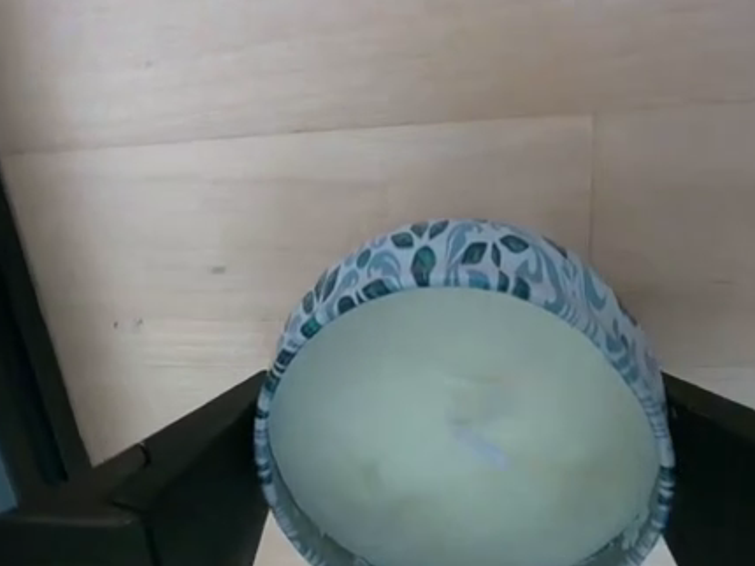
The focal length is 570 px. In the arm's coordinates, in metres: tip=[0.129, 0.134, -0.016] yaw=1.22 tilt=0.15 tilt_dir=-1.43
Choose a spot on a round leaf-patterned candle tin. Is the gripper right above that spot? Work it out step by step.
Round leaf-patterned candle tin: pixel (462, 412)
Going straight down, the gripper lands at: (445, 386)
Error right in the image ≈ 0.003 m
Error up in the image ≈ 0.012 m, after correcting for the viewing angle (in raw pixels, the point is below the landing spot)
Image right, in the arm's axes = (cos(yaw), sin(yaw)) = (cos(1.22), sin(1.22)) = (0.344, 0.939)
Image up, in the arm's axes = (-sin(yaw), cos(yaw)) = (-0.939, 0.344)
Move = error right × image right + error up × image up = 0.003 × (0.344, 0.939) + 0.012 × (-0.939, 0.344) = (-0.010, 0.007) m
Target = tip + move = (0.129, 0.134) + (-0.010, 0.007) = (0.119, 0.141) m
Distance to move = √((-0.010)² + 0.007²) = 0.012 m
Lined up (within 0.02 m)? 0.012 < 0.02, so yes
